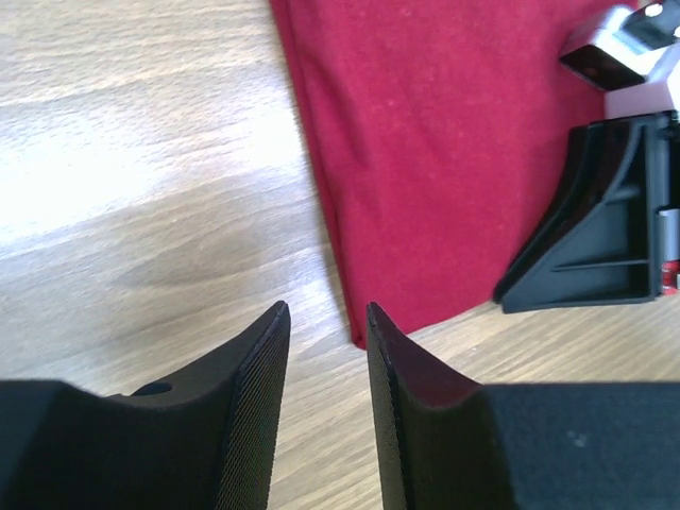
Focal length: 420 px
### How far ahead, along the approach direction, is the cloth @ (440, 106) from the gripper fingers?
130 millimetres

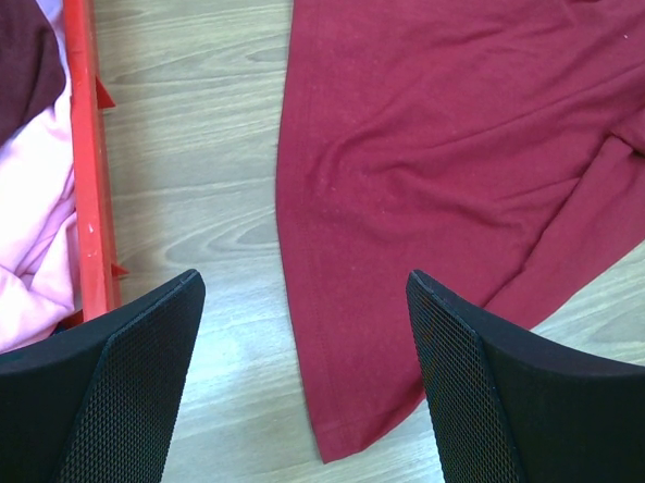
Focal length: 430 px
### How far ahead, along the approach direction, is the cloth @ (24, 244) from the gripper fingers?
81 millimetres

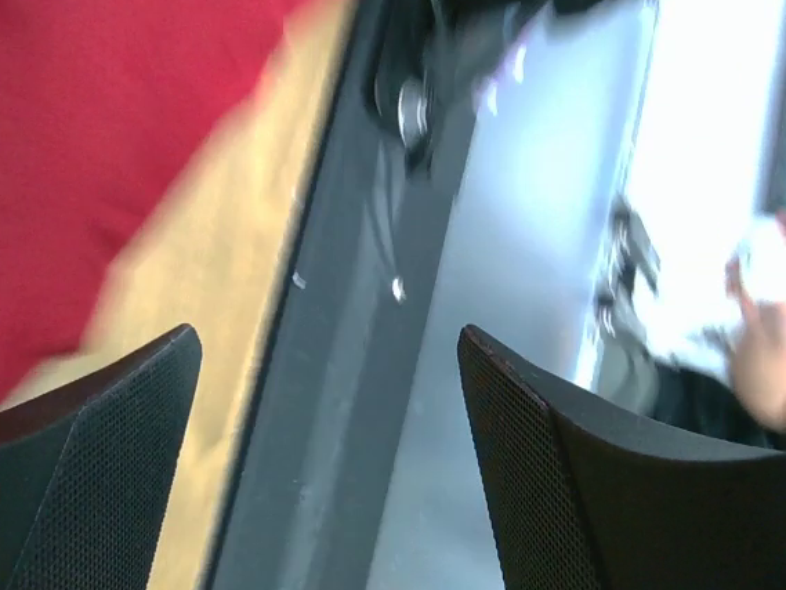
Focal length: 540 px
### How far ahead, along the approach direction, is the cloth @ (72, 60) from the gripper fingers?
73 millimetres

